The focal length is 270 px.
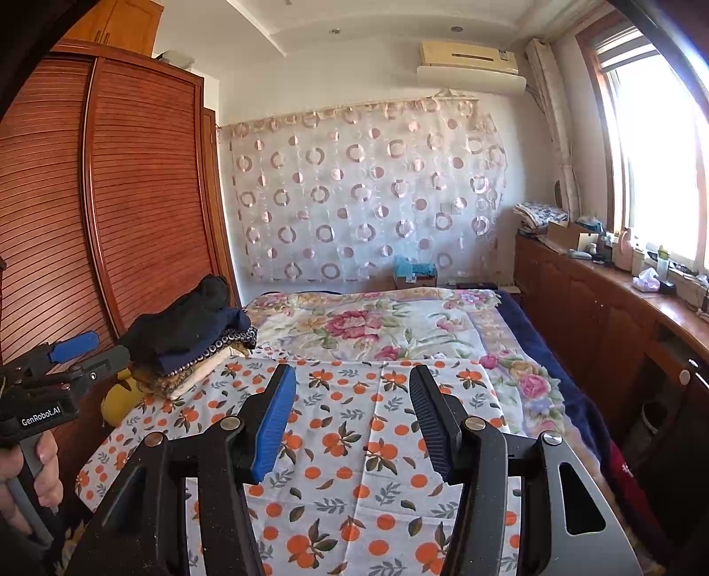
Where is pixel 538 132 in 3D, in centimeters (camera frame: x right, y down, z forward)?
(155.2, -141.7, 166.1)

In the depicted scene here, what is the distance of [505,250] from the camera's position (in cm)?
202.5

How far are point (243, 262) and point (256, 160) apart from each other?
860mm

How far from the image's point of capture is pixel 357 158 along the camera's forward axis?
190.2cm

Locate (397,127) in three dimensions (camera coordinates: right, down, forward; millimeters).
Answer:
(314, -1292, 1793)

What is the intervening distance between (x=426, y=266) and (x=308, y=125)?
4.656ft

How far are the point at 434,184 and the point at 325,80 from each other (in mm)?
1205

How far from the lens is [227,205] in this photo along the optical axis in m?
2.061

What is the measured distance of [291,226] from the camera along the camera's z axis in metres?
2.106

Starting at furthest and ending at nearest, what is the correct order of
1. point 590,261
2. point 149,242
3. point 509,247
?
point 509,247 > point 590,261 > point 149,242

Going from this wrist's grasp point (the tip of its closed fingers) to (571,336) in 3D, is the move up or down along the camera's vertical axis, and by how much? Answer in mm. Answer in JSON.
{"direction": "down", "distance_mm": 183}

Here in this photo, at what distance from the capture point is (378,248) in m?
2.127

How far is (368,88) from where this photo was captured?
1.687 meters

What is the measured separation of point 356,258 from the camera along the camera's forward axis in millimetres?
2161

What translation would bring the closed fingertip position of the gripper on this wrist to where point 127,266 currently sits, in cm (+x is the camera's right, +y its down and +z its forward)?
(-71.7, -14.2, 53.0)

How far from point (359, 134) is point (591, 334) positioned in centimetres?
203.5

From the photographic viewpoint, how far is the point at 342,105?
1.754 meters

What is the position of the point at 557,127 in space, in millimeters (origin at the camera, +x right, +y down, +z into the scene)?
(1506, -1282, 1356)

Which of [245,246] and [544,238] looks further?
[245,246]

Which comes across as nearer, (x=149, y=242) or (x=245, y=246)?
(x=149, y=242)

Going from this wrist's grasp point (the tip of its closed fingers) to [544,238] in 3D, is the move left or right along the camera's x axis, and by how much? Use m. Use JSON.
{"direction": "right", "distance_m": 1.314}

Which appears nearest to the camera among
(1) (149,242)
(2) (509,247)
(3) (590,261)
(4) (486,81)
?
(1) (149,242)

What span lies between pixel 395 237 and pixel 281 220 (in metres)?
0.897

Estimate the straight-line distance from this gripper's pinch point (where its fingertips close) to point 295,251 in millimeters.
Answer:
2138

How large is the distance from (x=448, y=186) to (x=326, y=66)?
1396 millimetres

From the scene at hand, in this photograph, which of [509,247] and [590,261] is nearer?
[590,261]

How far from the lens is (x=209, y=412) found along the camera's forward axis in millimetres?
289
